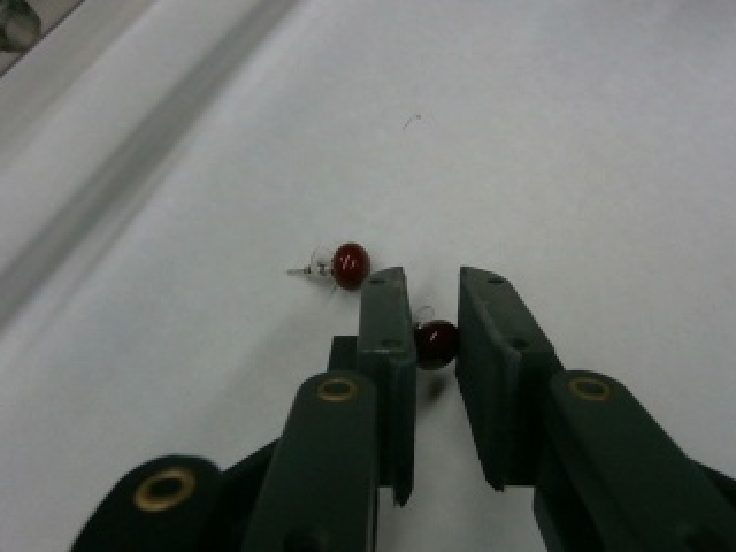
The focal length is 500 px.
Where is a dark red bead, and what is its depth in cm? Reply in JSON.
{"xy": [353, 261], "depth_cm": 11.7}
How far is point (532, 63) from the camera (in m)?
0.148
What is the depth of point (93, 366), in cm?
11.5
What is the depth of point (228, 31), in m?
0.149
